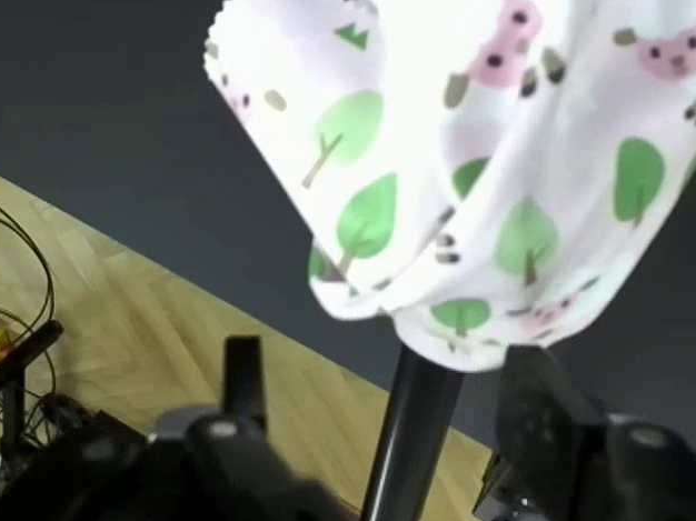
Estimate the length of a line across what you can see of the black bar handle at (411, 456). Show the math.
Physical span: about 2.0 cm
Edges: (377, 446), (437, 464)
Span in pixels = sqrt((437 - 377)^2 + (464 - 446)^2) = 63 px
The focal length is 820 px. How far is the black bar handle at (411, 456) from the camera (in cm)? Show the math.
Distance = focal length * physical span / span in pixels = 820 * 2.0 / 63 = 26.0 cm
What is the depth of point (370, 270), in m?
0.17
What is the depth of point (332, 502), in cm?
10.0
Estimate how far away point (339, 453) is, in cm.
189.8
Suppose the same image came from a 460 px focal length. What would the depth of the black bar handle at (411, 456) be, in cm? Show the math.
Distance = focal length * physical span / span in pixels = 460 * 2.0 / 63 = 14.6 cm
